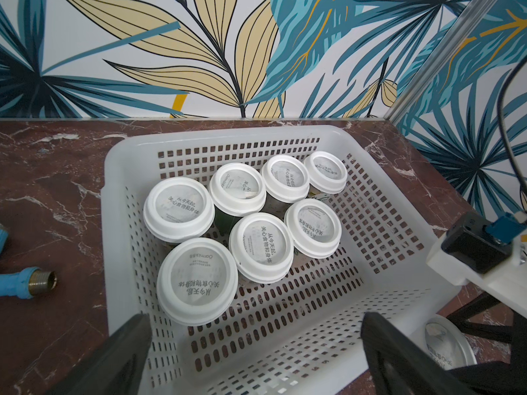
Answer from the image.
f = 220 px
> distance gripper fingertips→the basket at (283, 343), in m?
approximately 0.191 m
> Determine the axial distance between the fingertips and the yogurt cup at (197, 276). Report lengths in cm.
approximately 8.9 cm
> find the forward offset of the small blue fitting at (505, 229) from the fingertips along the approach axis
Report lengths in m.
approximately 0.078 m
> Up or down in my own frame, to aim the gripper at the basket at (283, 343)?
down
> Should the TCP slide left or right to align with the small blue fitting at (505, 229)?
right
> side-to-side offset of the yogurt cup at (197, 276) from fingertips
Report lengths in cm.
5.3 cm left
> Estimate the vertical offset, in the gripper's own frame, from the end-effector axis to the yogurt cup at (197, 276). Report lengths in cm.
6.6 cm down
